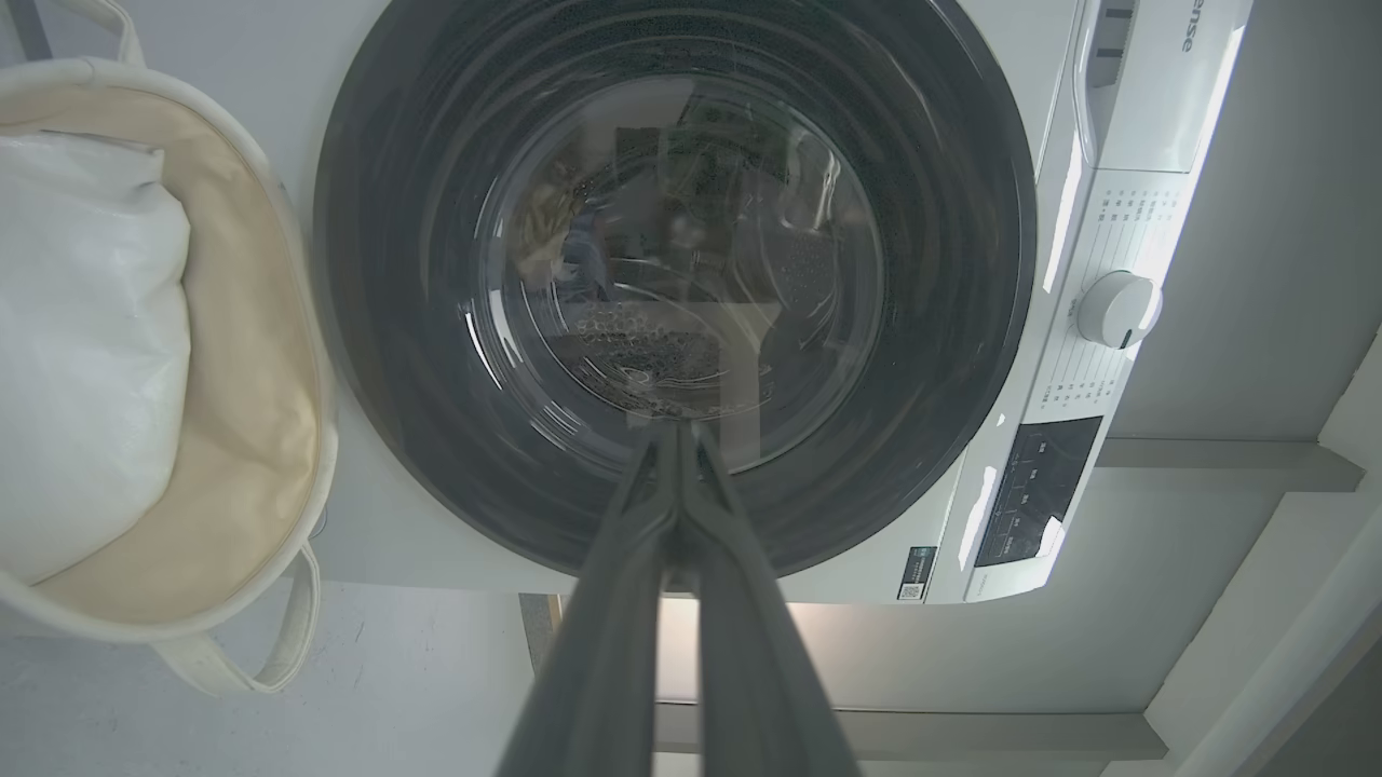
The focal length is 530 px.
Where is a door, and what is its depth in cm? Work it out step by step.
Position in the image: (433, 270)
Opposite edges: (320, 288), (1029, 288)
Apparent span = 1029 - 320 = 709 px
True span ≈ 47.8 cm
Distance from the camera = focal length · true span / apparent span = 530 · 47.8 / 709 = 35.7 cm
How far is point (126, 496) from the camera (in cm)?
34.1
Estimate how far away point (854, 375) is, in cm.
42.4
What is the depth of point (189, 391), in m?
0.402
